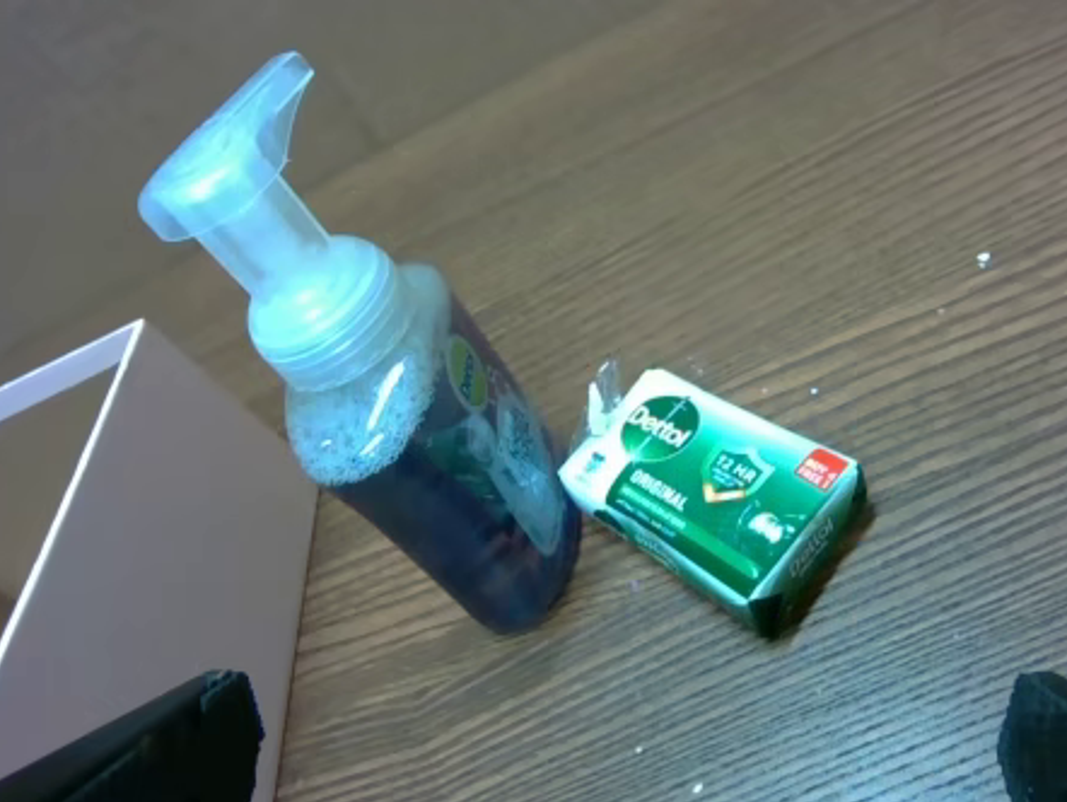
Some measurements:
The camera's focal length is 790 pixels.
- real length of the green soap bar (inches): 3
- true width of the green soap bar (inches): 2
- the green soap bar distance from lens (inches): 9
